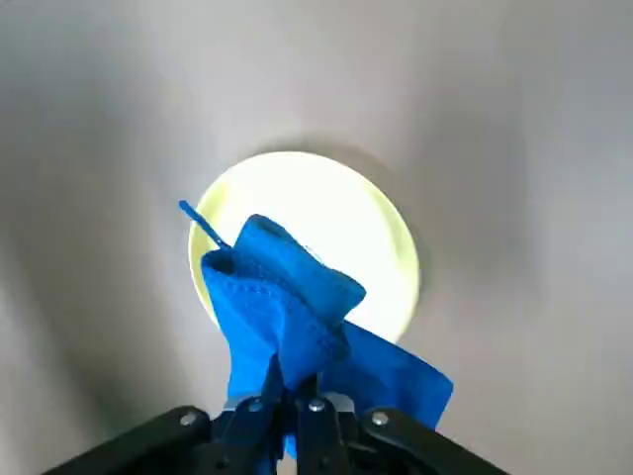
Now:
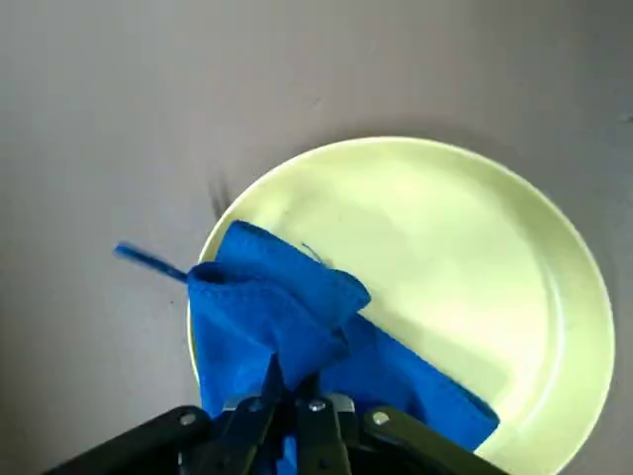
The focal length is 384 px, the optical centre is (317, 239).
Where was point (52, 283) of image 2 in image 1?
[108, 219]
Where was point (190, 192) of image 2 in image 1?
[197, 164]
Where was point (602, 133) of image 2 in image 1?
[443, 143]
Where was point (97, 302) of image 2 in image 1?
[137, 232]
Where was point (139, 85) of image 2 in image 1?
[164, 93]
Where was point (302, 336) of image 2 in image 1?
moved
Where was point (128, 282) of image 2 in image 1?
[157, 220]
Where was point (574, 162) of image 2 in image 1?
[427, 160]
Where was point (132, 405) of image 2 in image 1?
[160, 299]
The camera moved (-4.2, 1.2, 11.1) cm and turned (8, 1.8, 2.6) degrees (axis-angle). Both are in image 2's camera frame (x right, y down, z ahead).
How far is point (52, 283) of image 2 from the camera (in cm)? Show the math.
Match in image 1: (108, 219)
Lens distortion: small
Without the rotation = (108, 219) rotated by (-8, -1.8, -2.6) degrees = (92, 283)
Shift in x = 92 − 52 = 40 px
Pixels from centre = 92 − 317 = -225 px
Depth = (focal length × move right − pixels from centre × move ahead) / shift = (384 × (-4.2) − (-225) × 11.1) / 40 = (-1612.8 − (-2497.5)) / 40 = 884.7 / 40 = 22.1 cm
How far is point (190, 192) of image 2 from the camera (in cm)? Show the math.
Match in image 1: (197, 164)
Lens distortion: small
Without the rotation = (197, 164) rotated by (-8, -1.8, -2.6) degrees = (184, 224)
Shift in y = 224 − 192 = 32 px
Pixels from centre = 224 − 239 = -15 px
Depth = (focal length × move down − pixels from centre × move ahead) / shift = (384 × 1.2 − (-15) × 11.1) / 32 = (460.8 − (-166.5)) / 32 = 627.3 / 32 = 19.6 cm
